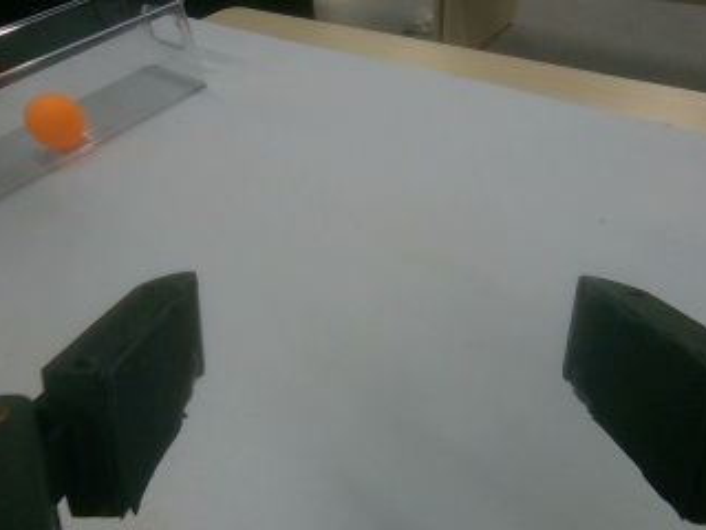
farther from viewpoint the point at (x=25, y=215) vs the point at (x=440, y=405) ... point at (x=25, y=215)
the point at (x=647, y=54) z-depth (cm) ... 179.0
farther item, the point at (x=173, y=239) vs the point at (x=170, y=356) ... point at (x=173, y=239)
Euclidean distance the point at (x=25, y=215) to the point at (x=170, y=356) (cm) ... 30.8
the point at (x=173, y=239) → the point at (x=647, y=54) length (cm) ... 206.7
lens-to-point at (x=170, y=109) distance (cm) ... 40.1
